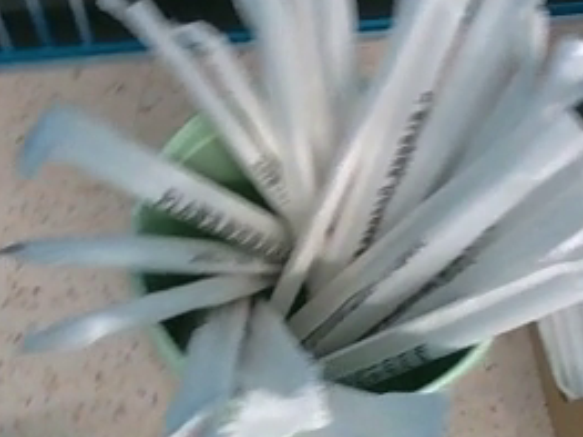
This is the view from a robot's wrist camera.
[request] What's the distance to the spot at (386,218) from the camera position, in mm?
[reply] Roughly 269 millimetres.
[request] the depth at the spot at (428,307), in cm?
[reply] About 25.5 centimetres.
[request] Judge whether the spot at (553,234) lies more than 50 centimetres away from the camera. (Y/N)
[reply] N
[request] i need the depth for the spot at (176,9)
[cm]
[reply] Looks like 43.9 centimetres.
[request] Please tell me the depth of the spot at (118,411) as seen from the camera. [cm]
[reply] The spot at (118,411) sits about 37.6 centimetres away.
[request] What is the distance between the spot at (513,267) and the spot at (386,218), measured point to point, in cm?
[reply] Estimated: 5.9 centimetres.
